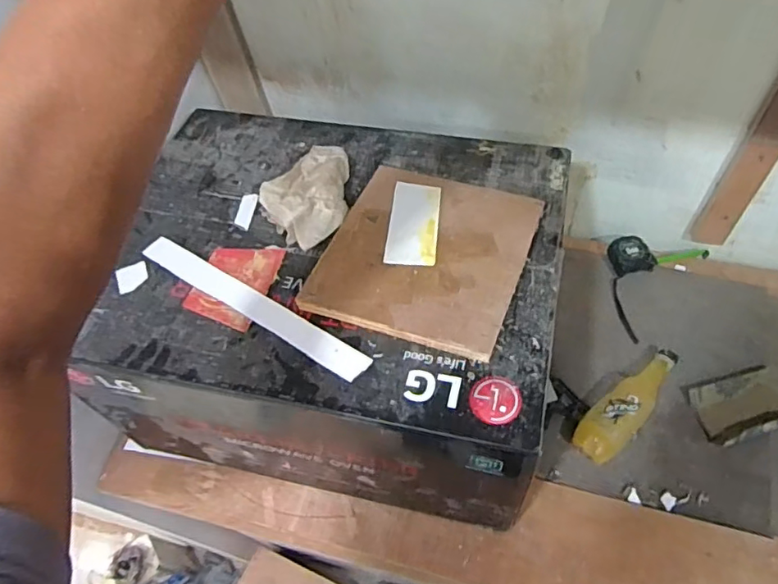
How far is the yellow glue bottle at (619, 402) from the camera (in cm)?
80.6
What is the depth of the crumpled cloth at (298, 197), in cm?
66.3
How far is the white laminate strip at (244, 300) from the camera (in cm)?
59.3
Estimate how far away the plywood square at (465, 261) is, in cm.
60.2
